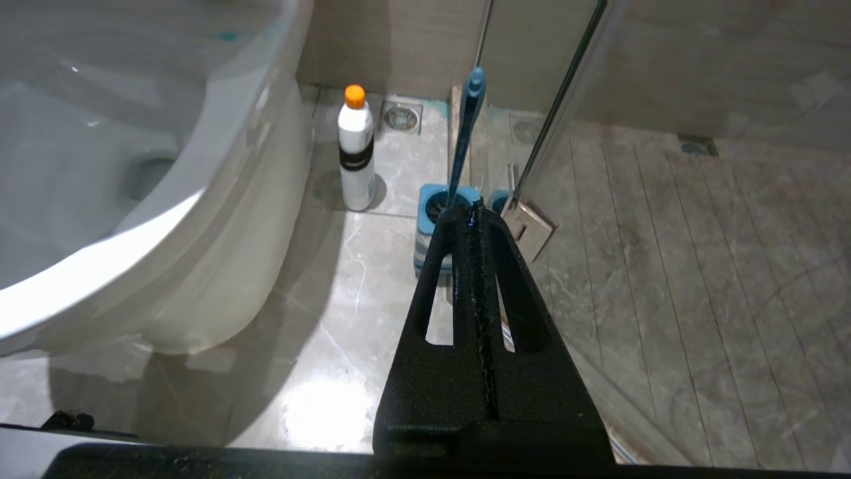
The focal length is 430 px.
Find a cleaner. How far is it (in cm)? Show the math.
Pixel: (356, 138)
Edge pixels: (339, 148), (373, 147)
Span in the image = sqrt((373 - 339)**2 + (148 - 147)**2) = 34 px
True span ~ 6.2 cm
Depth = focal length * true span / span in the image = 430 * 6.2 / 34 = 78.4 cm
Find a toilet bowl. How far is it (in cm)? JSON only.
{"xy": [155, 128], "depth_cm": 62.1}
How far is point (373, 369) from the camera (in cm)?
72.8
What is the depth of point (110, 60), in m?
0.562
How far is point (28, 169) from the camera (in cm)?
52.1
